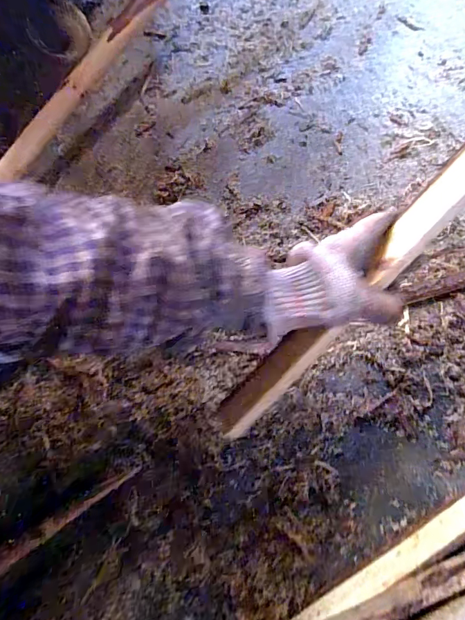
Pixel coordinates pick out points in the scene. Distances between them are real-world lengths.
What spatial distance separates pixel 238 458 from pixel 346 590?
5.62 inches

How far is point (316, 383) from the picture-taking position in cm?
42.0

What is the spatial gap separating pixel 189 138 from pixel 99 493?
1.541 feet

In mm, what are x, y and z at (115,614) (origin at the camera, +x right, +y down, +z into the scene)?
(-93, 255, 368)

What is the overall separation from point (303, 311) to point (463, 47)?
2.106 ft

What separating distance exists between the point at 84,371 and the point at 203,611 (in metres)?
0.25

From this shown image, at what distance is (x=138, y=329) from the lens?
0.902ft

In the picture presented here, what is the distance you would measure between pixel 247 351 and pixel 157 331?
17.8 cm

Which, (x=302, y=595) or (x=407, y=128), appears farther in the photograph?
(x=407, y=128)

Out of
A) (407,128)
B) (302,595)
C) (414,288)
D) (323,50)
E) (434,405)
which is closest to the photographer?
(302,595)

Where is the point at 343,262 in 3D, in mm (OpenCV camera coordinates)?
(90, -39, 298)

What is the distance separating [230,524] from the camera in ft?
1.25

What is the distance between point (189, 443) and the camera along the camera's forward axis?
415 mm

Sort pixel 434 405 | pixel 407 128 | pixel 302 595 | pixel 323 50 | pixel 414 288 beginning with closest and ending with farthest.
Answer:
pixel 302 595 → pixel 434 405 → pixel 414 288 → pixel 407 128 → pixel 323 50

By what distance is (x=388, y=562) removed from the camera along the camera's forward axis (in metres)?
0.34

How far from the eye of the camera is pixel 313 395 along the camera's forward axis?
41.5 centimetres

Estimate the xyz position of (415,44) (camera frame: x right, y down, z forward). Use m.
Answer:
(0.320, -0.464, 0.615)

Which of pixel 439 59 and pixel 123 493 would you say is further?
pixel 439 59

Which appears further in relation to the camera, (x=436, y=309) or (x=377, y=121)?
(x=377, y=121)

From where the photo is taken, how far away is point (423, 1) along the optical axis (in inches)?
26.21

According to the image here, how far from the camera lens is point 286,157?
54.6 cm

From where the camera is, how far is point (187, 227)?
0.28 meters

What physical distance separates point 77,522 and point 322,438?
24.1 centimetres
